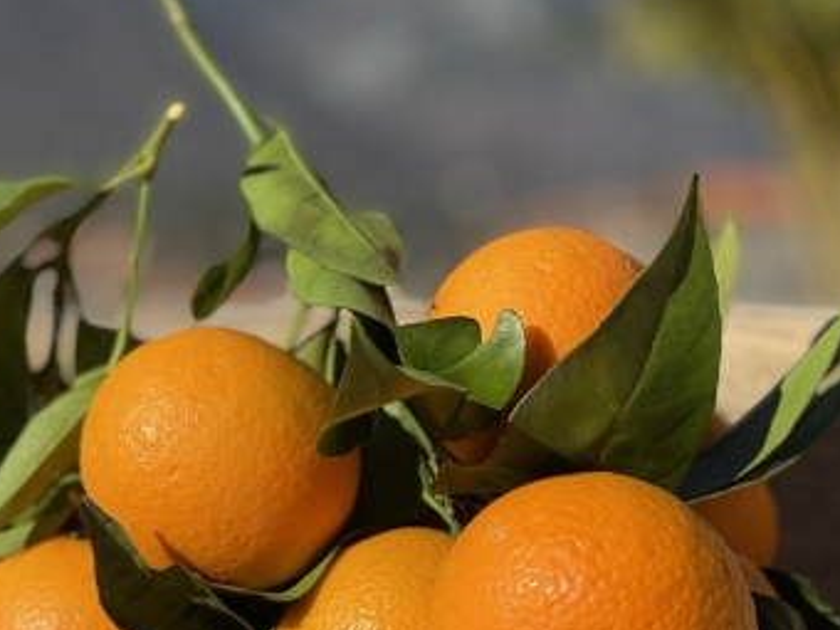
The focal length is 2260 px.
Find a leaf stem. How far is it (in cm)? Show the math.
Location: (142, 228)
Endpoints: (112, 369), (174, 105)
Span in pixels = sqrt((174 - 112)**2 + (369 - 105)**2) = 271 px
Real span ~ 7.3 cm
Depth = focal length * real span / span in pixels = 2260 * 7.3 / 271 = 60.9 cm
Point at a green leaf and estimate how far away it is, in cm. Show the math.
Location: (638, 371)
Endpoints: (579, 468), (695, 179)
Span in pixels = sqrt((695 - 579)**2 + (468 - 179)**2) = 311 px
Real span ~ 6.9 cm
Depth = focal length * real span / span in pixels = 2260 * 6.9 / 311 = 50.1 cm
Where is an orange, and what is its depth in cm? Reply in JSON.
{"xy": [591, 626], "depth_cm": 47.4}
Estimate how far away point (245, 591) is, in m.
0.533
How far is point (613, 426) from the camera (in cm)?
51.1
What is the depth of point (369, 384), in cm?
49.7
